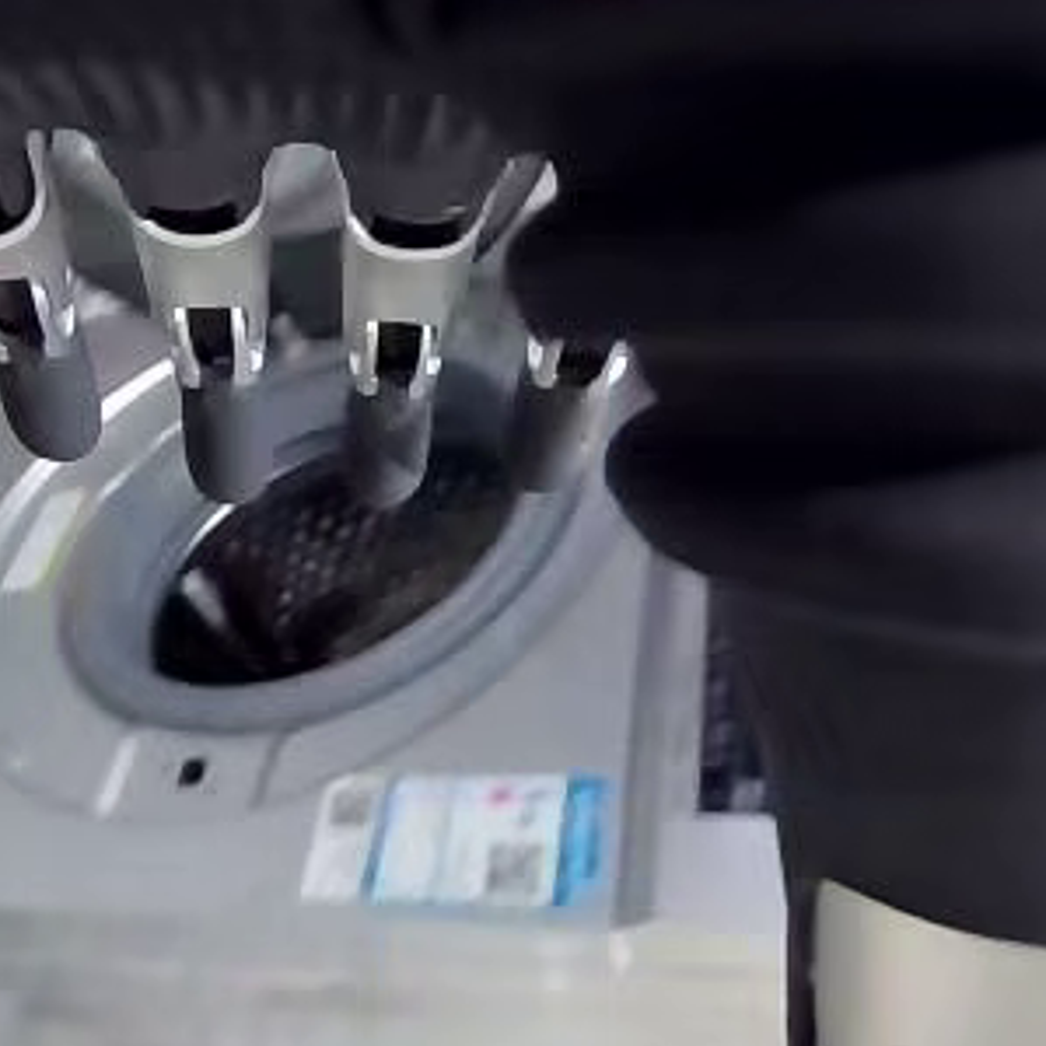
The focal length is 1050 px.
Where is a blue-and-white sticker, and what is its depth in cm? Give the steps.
Position in the image: (418, 841)
Edge pixels: (454, 778), (454, 904)
Size in pixels = 904 − 778 = 126 px
True size ≈ 5.6 cm
Distance = focal length × true size ÷ size in pixels = 1050 × 5.6 ÷ 126 = 46.7 cm
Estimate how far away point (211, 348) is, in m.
0.175
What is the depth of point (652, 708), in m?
0.452
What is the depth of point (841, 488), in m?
0.059
